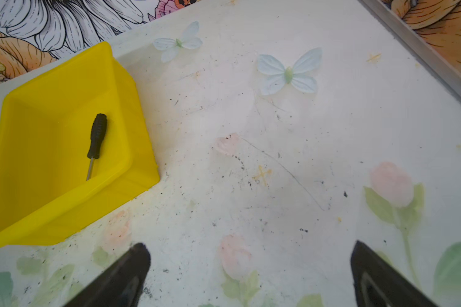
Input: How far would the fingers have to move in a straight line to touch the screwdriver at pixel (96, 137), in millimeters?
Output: The screwdriver at pixel (96, 137) is located 329 mm from the end effector's fingertips.
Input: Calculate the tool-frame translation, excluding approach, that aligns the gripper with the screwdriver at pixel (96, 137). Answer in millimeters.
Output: The in-plane displacement from the gripper axis to the screwdriver at pixel (96, 137) amounts to 233 mm left and 60 mm down.
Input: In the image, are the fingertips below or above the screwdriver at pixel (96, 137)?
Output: The fingertips appear below the screwdriver at pixel (96, 137) in the image.
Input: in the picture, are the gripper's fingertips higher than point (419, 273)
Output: Yes.
